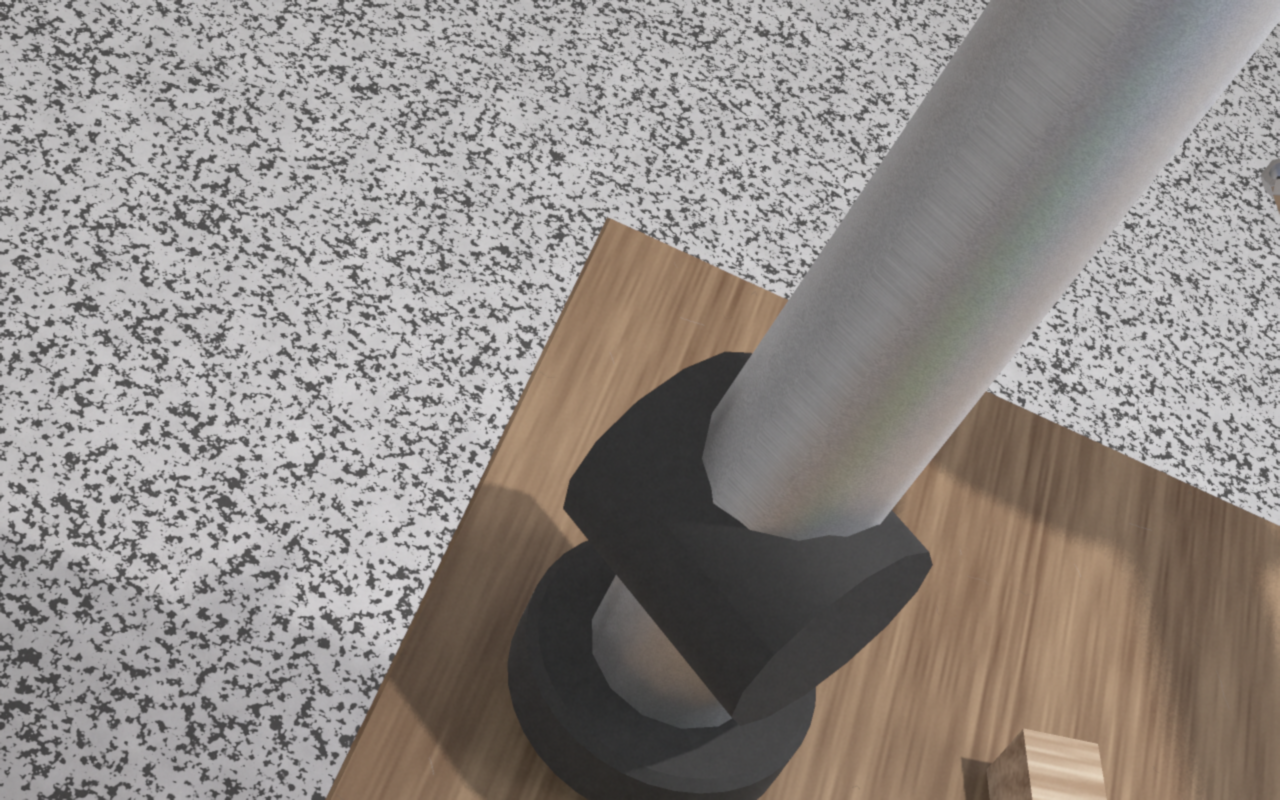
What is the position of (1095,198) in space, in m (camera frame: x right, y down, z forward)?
(0.135, -0.060, 0.568)

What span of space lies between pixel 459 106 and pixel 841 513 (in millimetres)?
1577

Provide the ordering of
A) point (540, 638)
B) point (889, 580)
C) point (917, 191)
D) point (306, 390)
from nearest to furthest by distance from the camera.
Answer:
point (917, 191) < point (889, 580) < point (540, 638) < point (306, 390)

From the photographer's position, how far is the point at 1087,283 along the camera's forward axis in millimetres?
2326

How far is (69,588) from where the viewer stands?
5.274 feet

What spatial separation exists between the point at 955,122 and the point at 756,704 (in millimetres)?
233

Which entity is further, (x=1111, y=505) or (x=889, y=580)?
(x=1111, y=505)

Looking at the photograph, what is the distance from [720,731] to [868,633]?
0.074m

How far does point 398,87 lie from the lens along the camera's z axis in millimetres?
2152

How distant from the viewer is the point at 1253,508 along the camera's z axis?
2.157m

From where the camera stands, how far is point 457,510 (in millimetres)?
1792

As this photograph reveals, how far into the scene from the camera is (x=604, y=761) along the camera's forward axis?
72.9 cm

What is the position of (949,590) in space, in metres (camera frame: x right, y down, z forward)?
(0.143, 0.088, 0.886)

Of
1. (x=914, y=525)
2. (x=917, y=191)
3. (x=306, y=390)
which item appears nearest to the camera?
(x=917, y=191)

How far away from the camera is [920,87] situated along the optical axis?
8.136ft

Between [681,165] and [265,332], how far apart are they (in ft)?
1.927

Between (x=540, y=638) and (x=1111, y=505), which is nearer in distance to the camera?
(x=540, y=638)

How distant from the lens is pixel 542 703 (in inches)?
29.13

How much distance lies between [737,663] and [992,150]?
8.07 inches

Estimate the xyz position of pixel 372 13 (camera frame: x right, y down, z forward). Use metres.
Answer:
(-0.310, -0.447, 2.221)

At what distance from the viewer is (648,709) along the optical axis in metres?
0.740

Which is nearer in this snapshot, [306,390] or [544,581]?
[544,581]

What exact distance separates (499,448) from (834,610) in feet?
0.779
